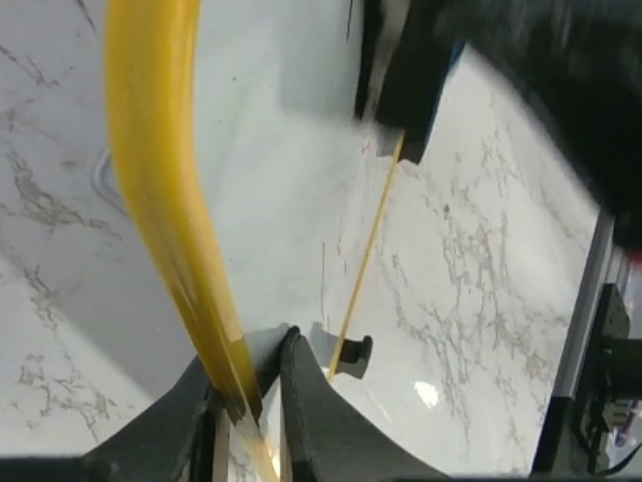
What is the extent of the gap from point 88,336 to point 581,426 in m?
0.516

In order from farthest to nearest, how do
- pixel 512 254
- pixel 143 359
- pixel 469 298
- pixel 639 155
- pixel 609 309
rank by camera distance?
pixel 609 309, pixel 512 254, pixel 469 298, pixel 143 359, pixel 639 155

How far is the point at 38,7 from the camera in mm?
235

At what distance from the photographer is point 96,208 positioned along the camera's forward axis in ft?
0.799

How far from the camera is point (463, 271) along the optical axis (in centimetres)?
47.4

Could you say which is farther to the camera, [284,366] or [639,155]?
[639,155]

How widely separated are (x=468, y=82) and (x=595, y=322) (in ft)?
1.024

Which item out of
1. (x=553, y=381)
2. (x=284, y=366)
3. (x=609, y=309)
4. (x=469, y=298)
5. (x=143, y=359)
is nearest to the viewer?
(x=284, y=366)

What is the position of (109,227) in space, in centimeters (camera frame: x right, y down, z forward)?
(-8.7, -0.6, 24.7)

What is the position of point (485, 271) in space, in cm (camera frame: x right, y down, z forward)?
(12.9, 2.5, 50.2)

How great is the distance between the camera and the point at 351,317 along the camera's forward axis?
0.359 metres

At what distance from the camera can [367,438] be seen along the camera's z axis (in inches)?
3.54

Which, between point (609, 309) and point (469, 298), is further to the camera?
point (609, 309)

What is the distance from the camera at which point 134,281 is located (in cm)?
25.3

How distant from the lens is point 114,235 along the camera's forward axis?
24.9 centimetres

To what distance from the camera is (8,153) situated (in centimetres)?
21.8

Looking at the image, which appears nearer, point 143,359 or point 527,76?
point 527,76

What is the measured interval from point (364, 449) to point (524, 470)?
48.9 centimetres

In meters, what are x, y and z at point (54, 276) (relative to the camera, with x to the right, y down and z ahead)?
(-0.102, 0.013, 0.226)

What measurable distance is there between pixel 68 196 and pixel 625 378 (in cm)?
58.5

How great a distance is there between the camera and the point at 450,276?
0.458 m

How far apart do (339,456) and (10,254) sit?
0.580ft

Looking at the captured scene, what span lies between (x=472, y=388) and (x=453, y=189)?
0.487 ft
